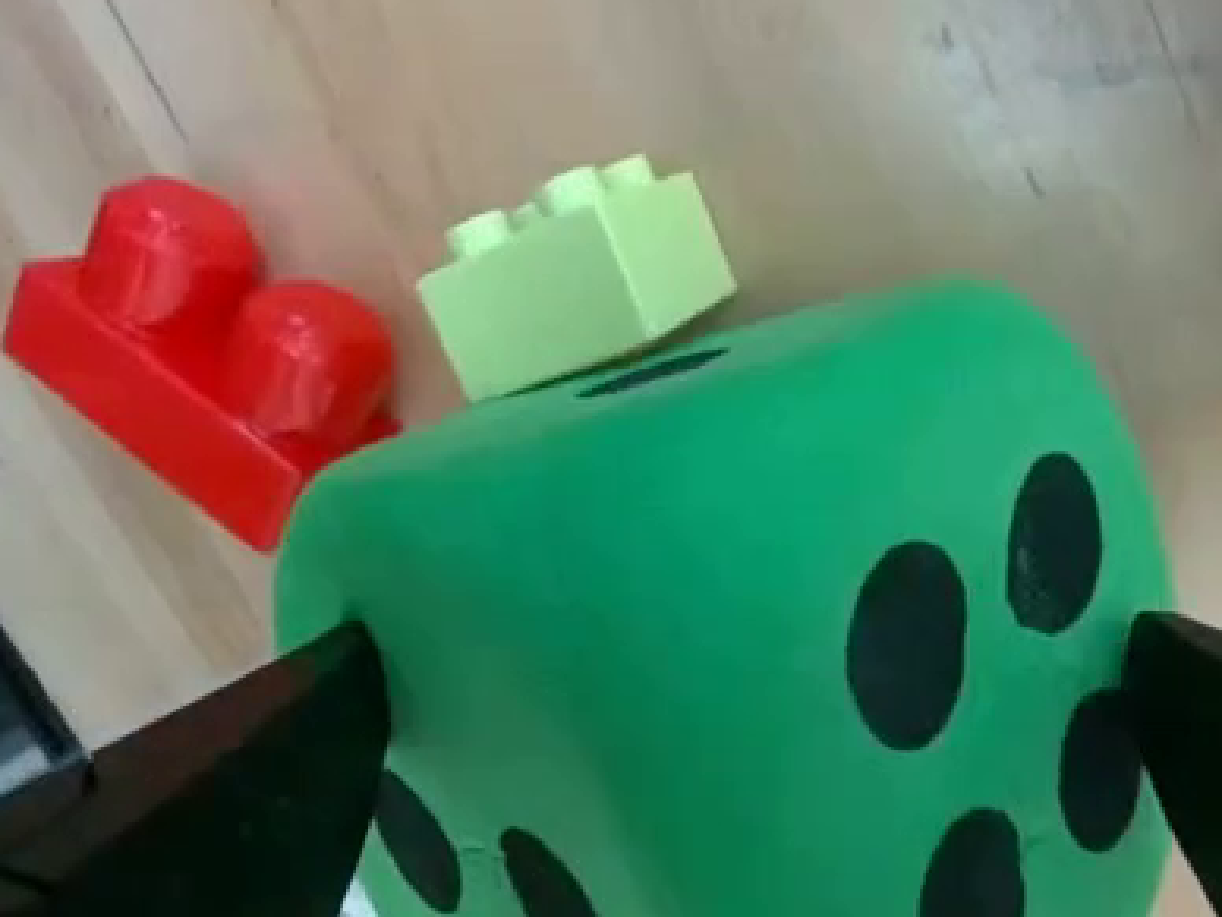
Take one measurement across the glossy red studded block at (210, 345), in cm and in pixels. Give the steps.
Real size ≈ 3.6 cm
Edges: (126, 451), (266, 276)
Apparent size = √((266 - 126)² + (451 - 276)²) = 224 px
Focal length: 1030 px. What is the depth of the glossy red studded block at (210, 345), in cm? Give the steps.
Depth = focal length × real size / apparent size = 1030 × 3.6 / 224 = 16.6 cm
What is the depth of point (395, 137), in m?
0.149
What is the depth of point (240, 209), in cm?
16.4
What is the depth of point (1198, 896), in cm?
15.5
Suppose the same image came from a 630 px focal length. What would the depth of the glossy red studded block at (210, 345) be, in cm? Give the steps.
Depth = focal length × real size / apparent size = 630 × 3.6 / 224 = 10.1 cm
